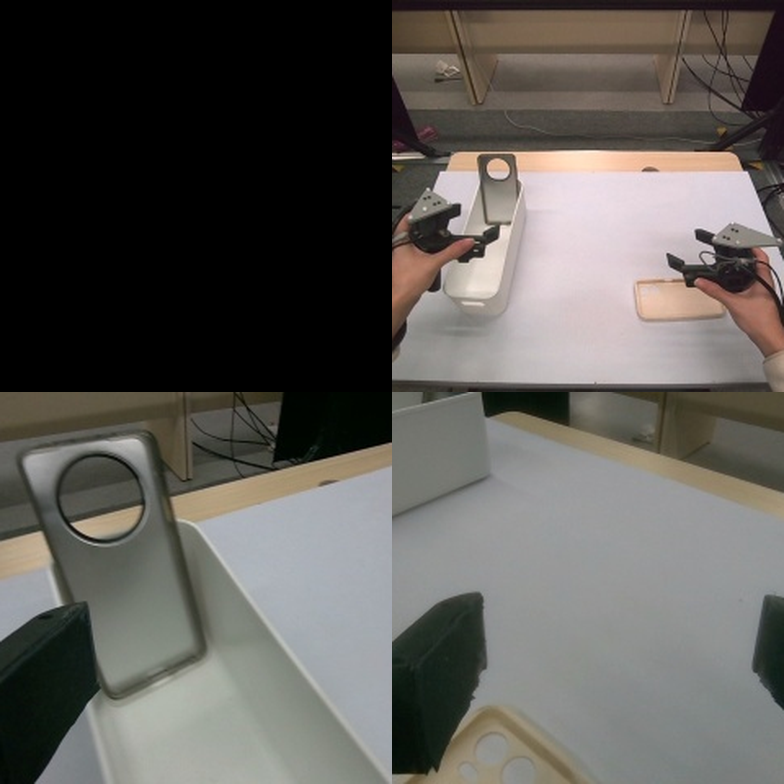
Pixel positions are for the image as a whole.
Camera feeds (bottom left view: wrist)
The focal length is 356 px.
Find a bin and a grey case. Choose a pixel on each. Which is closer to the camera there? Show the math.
Bin: pixel (260, 662), depth ≈ 20.3 cm
Grey case: pixel (124, 588), depth ≈ 22.7 cm
Compare the depths: 20.3 < 22.7
Answer: bin
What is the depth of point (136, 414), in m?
1.519
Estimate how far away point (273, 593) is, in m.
0.333
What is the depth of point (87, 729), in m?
0.233
